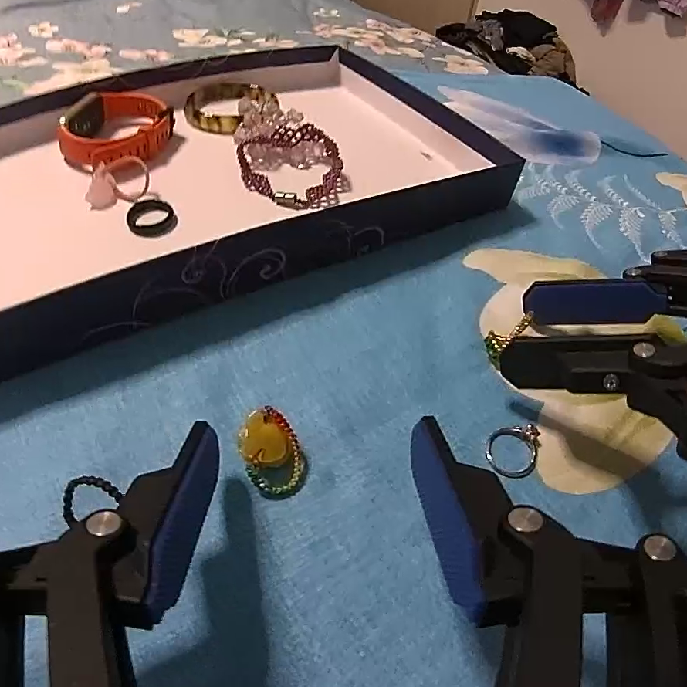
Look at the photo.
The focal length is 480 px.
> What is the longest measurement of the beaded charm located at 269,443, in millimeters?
26 mm.
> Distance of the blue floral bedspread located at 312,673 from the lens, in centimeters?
It's 9.6 cm away.
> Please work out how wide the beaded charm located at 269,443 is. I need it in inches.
Best guess: 0.7 in.
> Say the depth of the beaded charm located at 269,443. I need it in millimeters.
Approximately 132 mm.
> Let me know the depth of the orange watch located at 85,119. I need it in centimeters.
Approximately 23.9 cm.
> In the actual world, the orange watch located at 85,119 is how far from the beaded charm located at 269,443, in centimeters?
~22.0 cm
